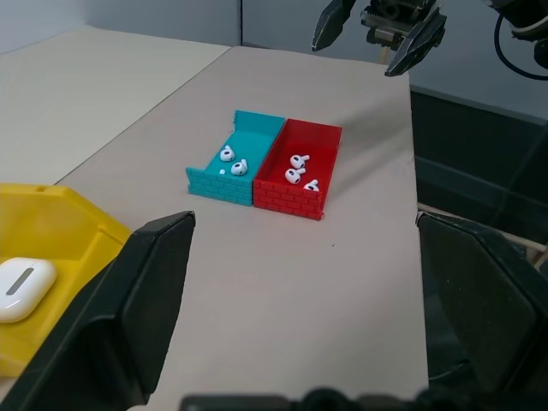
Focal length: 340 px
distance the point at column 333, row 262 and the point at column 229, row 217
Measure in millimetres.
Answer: About 107 mm.
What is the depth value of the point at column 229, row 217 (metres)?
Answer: That's 0.321 m.
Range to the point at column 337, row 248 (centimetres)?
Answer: Looks like 29.5 cm.
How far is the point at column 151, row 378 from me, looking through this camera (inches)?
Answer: About 2.8 in.
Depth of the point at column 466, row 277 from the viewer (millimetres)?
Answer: 79 mm or so.
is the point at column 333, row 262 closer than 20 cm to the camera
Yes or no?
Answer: no
